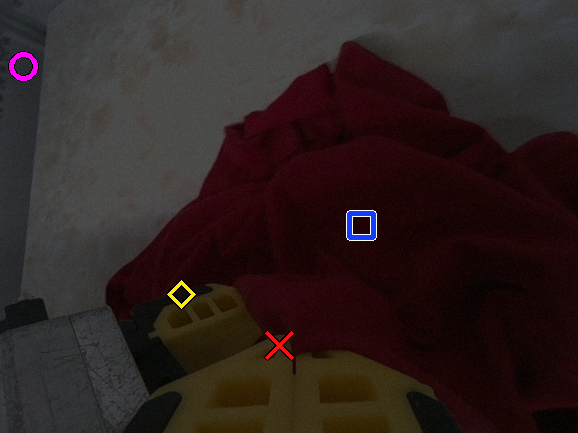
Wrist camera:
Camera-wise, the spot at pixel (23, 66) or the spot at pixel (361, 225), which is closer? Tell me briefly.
Closer: the spot at pixel (361, 225)
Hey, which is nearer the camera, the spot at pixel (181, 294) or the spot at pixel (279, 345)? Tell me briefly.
Pretty sure it's the spot at pixel (279, 345).
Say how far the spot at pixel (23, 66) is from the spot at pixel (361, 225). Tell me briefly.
Looks like 0.805 m.
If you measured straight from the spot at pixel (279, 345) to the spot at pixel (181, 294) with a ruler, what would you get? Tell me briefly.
Around 0.102 m.
